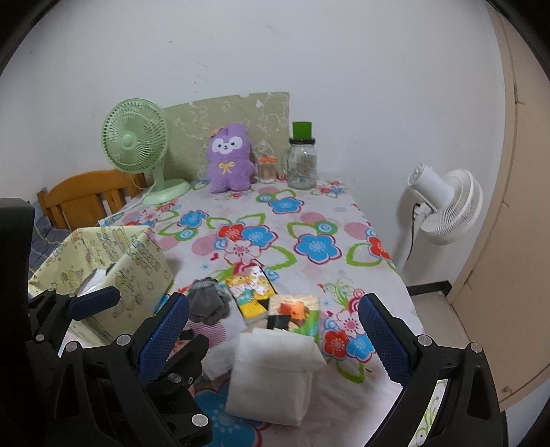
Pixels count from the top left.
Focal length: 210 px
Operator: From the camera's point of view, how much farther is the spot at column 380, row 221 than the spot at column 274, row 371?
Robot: I'd say 64.0 cm.
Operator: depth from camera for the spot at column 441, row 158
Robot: About 61.6 cm.
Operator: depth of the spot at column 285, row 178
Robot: It's 67.7 cm away.
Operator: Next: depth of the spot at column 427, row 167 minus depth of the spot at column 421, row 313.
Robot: Around -45.2 cm, I think.
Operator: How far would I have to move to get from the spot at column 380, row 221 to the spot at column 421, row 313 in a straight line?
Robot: I get 70.2 cm.
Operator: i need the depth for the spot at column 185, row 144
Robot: Somewhere near 65.2 cm.
